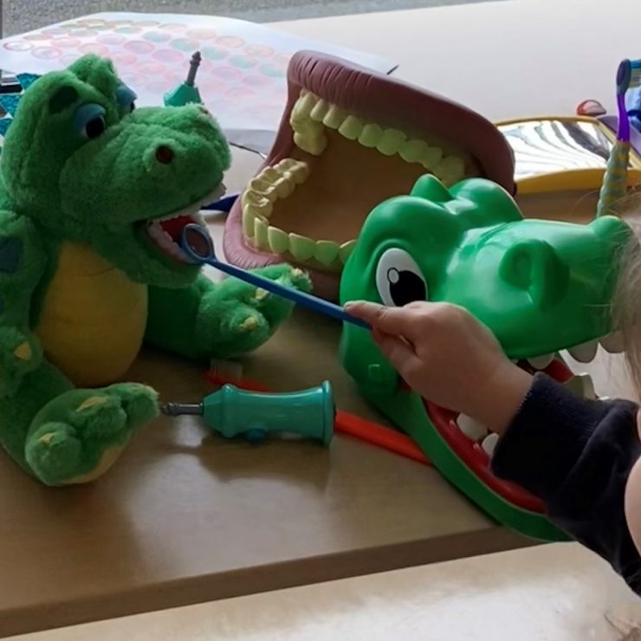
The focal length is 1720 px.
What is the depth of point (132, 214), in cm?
108.2
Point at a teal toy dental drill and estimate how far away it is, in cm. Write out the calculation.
Pixel: (265, 412)
Edge pixels: (163, 411), (334, 414)
Size in the image = √((334 - 163)² + (414 - 411)²) = 171 px
True size ≈ 11.4 cm
Depth = focal length × true size / size in the image = 1720 × 11.4 / 171 = 114.7 cm
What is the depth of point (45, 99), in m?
1.07
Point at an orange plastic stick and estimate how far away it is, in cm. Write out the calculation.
Pixel: (347, 424)
Edge pixels: (207, 372), (429, 461)
Size in the image = √((429 - 207)² + (461 - 372)²) = 239 px
True size ≈ 16.1 cm
Depth = focal length × true size / size in the image = 1720 × 16.1 / 239 = 115.9 cm
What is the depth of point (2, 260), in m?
1.09
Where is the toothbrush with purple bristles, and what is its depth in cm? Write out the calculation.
Pixel: (619, 146)
Edge pixels: (609, 212), (630, 61)
Size in the image = √((630 - 609)² + (212 - 61)²) = 152 px
True size ≈ 11.8 cm
Depth = focal length × true size / size in the image = 1720 × 11.8 / 152 = 133.5 cm
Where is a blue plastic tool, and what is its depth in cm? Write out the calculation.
Pixel: (207, 256)
Edge pixels: (183, 239), (370, 327)
Size in the image = √((370 - 183)² + (327 - 239)²) = 207 px
True size ≈ 13.7 cm
Depth = focal length × true size / size in the image = 1720 × 13.7 / 207 = 113.8 cm
